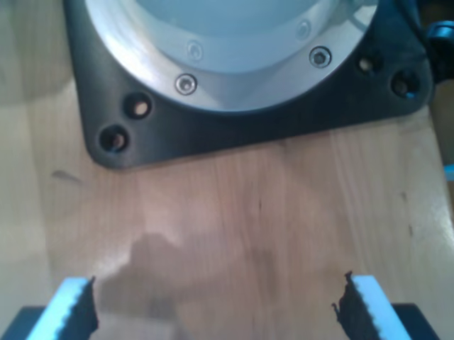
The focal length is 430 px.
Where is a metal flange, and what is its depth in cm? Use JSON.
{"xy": [233, 92], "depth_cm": 16.3}
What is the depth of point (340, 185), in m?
0.18
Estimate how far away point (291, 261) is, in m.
0.18
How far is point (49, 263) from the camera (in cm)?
18.4
